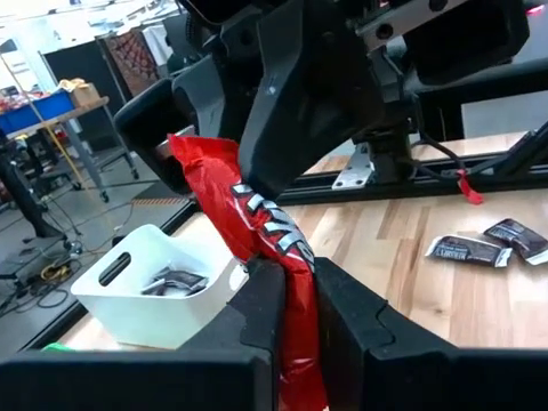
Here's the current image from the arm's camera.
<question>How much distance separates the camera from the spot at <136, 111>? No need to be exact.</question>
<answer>19 cm.</answer>
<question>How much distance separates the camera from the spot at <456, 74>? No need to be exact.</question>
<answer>15 cm.</answer>
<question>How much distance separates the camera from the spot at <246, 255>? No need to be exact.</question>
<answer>11 cm.</answer>
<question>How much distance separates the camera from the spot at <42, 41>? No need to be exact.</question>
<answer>459 cm.</answer>
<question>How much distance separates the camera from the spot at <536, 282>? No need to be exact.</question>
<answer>32 cm.</answer>
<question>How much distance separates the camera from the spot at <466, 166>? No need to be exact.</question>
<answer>51 cm.</answer>
